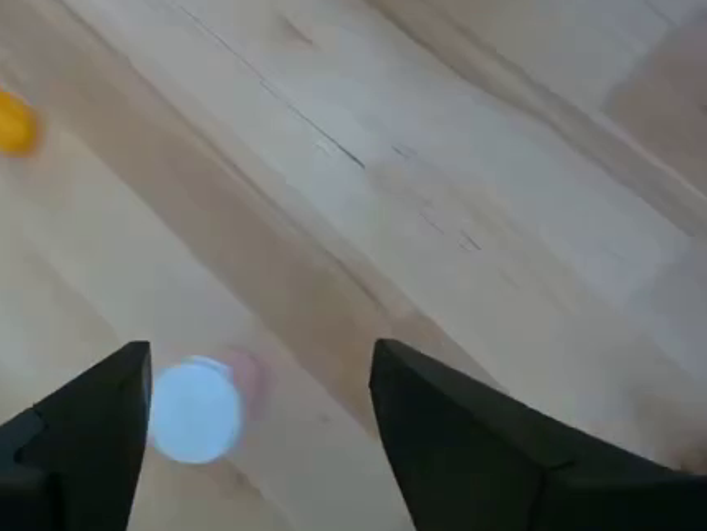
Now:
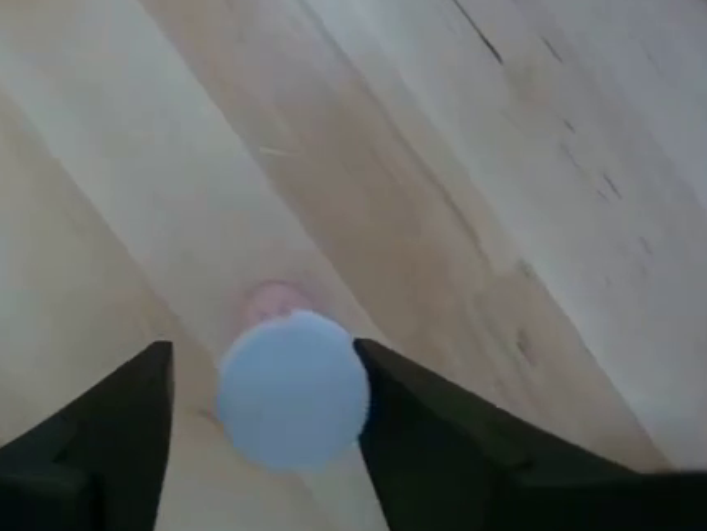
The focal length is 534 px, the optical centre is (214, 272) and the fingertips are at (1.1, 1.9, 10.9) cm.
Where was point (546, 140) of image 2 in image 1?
[412, 217]
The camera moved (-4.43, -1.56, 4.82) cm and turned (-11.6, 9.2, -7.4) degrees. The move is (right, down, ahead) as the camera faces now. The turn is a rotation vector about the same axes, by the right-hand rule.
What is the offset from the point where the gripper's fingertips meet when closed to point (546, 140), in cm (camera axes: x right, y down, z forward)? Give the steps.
In image 1: (412, 217)
Lens distortion: small
Corrected for the turn = (412, 217) rotated by (11.6, -9.2, 7.4) degrees = (337, 130)
Disparity in x = 337 - 546 = -209 px
Pixels from centre = 337 - 214 = 123 px
Depth = (focal length * move right - pixels from centre * move ahead) / disparity = (534 * (-4.43) - 123 * 4.82) / (-209) = (-2365.62 - 592.86) / (-209) = -2958.48 / (-209) = 14.2 cm
Right of the camera = (x - centre x) * depth / focal length = (546 - 214) * 14.2 / 534 = 8.8 cm
Down from the camera = (y - centre y) * depth / focal length = (140 - 272) * 14.2 / 534 = -3.5 cm
Offset = (right, down, depth) - fingertips = (8.8, -3.5, 14.2) - (1.1, 1.9, 10.9) = (7.7, -5.4, 3.3) cm
Between the fingers? no
